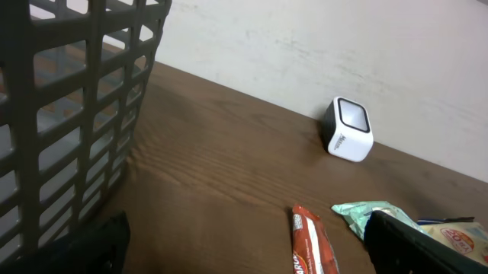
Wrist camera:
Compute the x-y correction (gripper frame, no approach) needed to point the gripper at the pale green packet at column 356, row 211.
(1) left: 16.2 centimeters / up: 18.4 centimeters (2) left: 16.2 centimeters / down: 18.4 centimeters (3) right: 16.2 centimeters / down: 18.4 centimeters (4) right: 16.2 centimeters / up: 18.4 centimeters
3
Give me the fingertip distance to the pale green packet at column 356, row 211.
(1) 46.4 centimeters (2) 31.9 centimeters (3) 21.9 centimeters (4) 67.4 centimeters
2
